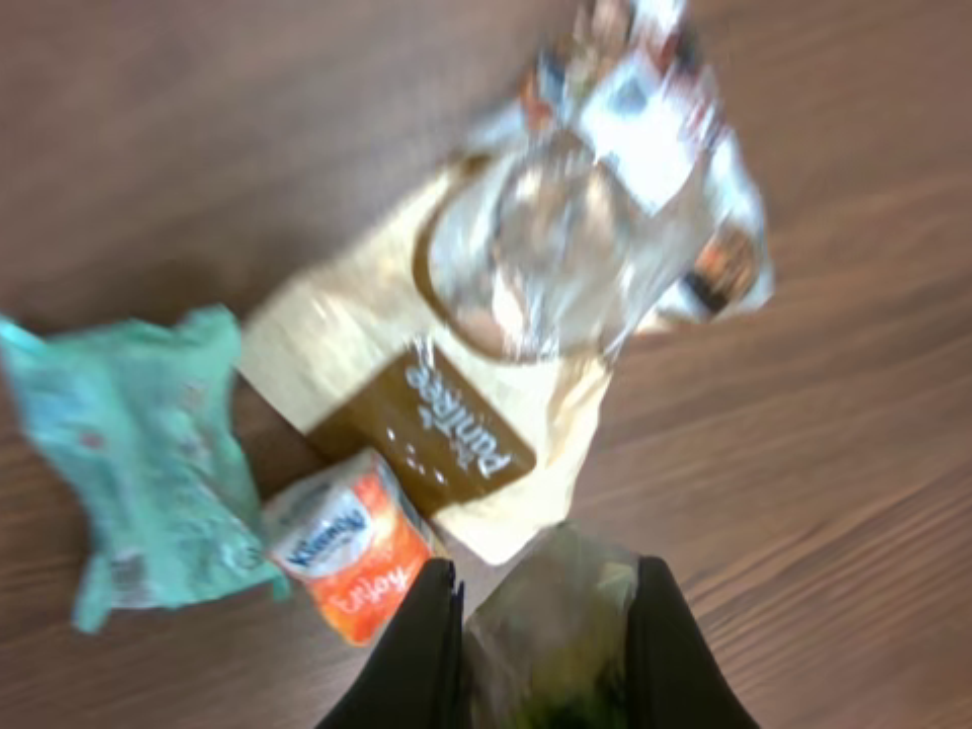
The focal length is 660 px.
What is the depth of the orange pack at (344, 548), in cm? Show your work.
Actual size ≈ 4.8 cm
Endpoints: (305, 584), (403, 496)
Size in pixels = √((403 − 305)² + (584 − 496)²) = 132 px
Distance = focal length × actual size ÷ size in pixels = 660 × 4.8 ÷ 132 = 24.0 cm
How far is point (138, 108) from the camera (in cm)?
24.3
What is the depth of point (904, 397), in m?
0.36
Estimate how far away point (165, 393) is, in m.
0.23
